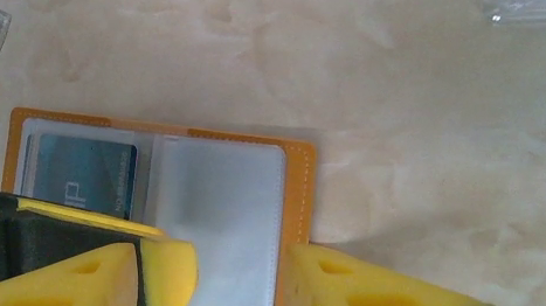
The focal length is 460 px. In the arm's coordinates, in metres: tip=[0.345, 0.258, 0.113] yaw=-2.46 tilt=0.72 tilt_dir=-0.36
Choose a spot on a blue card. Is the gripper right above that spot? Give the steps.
Blue card: at (81, 174)
Spot straight below the gripper: (309, 217)
Offset right in the image ~ -0.106 m
Offset up in the image ~ 0.017 m
Image right, in the arm's axes = (cos(yaw), sin(yaw)) = (cos(-2.46), sin(-2.46)) = (-0.777, -0.630)
Image up, in the arm's axes = (-sin(yaw), cos(yaw)) = (0.630, -0.777)
Move = offset right * image right + offset up * image up = -0.106 * (-0.777, -0.630) + 0.017 * (0.630, -0.777) = (0.093, 0.054) m
New position = tip + move = (0.345, 0.258) + (0.093, 0.054) = (0.438, 0.312) m
Distance to move = sqrt(0.093**2 + 0.054**2) = 0.108 m
Lined up (within 0.02 m)? 0.108 >= 0.02, so no
